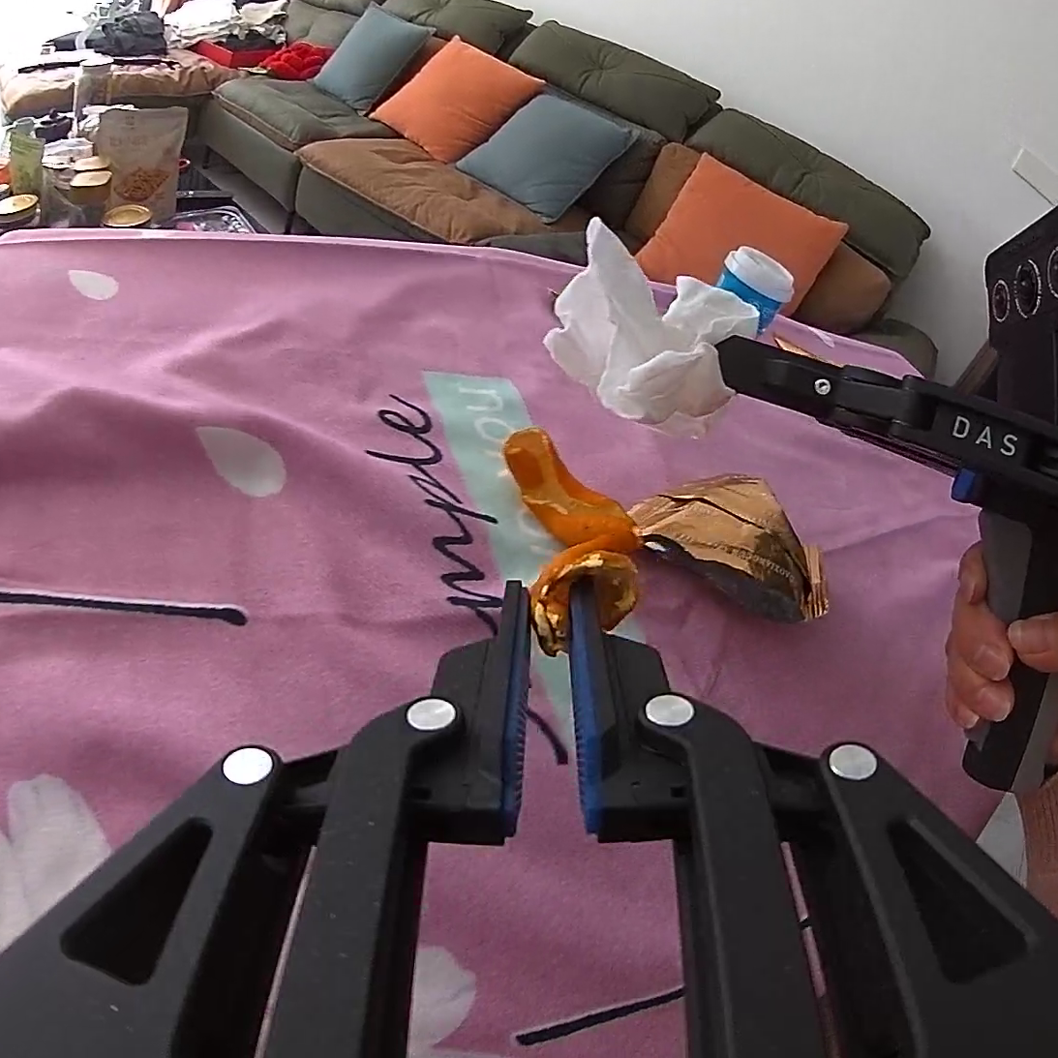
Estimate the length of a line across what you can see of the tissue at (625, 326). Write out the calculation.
Actual size ≈ 6.0 cm
Edges: (561, 292), (723, 380)
Apparent size = √((723 - 561)² + (380 - 292)²) = 184 px
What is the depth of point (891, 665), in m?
0.251
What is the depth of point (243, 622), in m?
0.155
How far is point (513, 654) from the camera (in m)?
0.095
